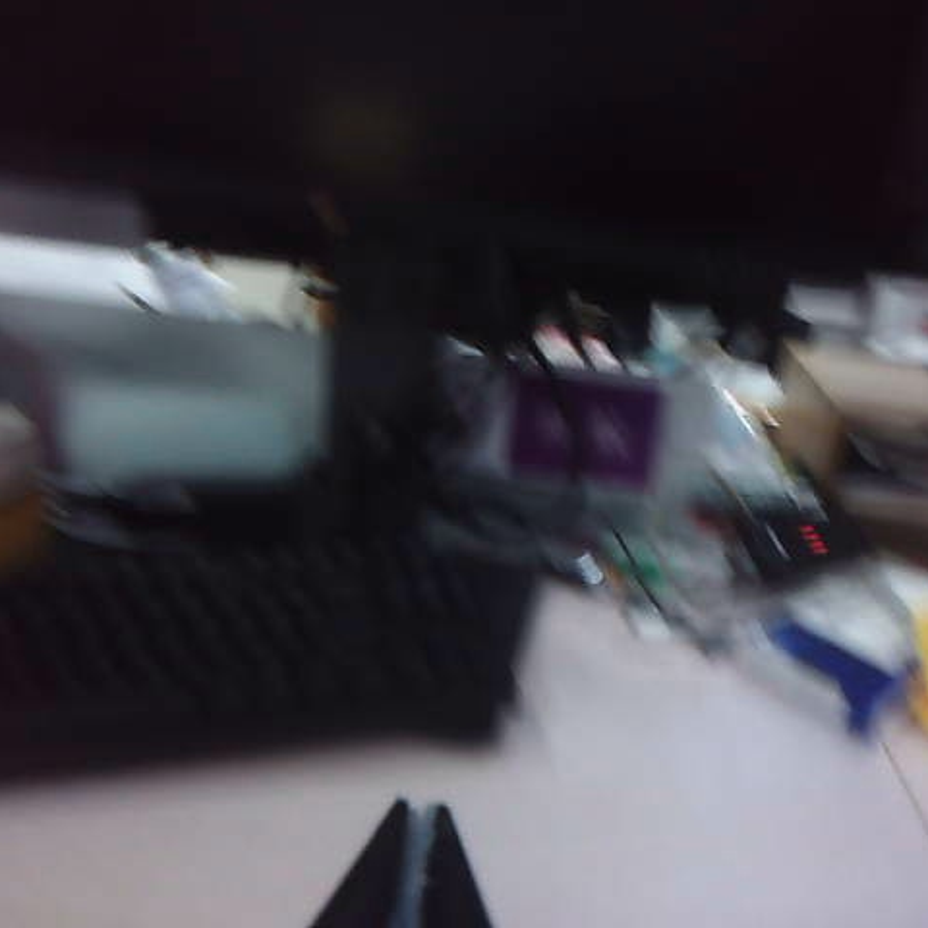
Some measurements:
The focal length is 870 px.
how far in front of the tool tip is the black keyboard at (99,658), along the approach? Close to 285 mm.
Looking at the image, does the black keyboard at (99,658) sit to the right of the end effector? no
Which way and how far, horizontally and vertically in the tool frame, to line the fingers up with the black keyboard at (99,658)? It's 204 mm to the left and 229 mm down.
